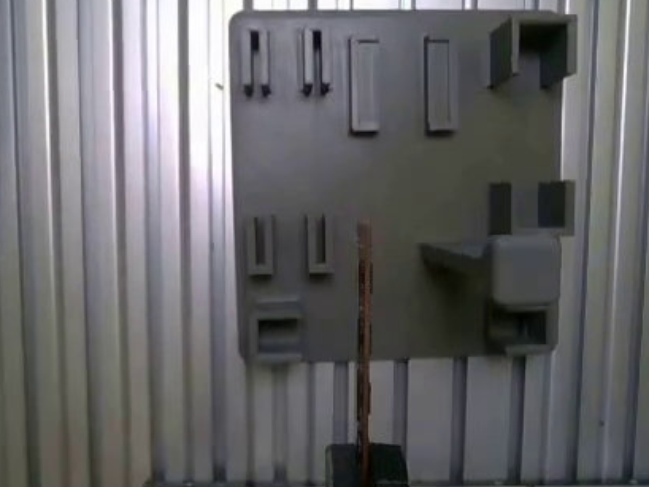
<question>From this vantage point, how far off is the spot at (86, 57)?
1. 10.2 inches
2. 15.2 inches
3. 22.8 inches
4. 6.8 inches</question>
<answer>2.</answer>
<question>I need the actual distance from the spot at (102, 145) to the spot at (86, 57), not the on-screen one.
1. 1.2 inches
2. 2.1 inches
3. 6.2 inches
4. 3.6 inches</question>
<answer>2.</answer>
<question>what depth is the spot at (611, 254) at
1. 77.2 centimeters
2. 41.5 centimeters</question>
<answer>2.</answer>
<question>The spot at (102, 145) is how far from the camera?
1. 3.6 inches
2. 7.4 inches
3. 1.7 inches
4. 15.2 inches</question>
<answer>4.</answer>
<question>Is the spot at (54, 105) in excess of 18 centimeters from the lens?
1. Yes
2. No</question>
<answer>1.</answer>
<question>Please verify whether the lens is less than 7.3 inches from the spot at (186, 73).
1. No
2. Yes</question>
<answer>1.</answer>
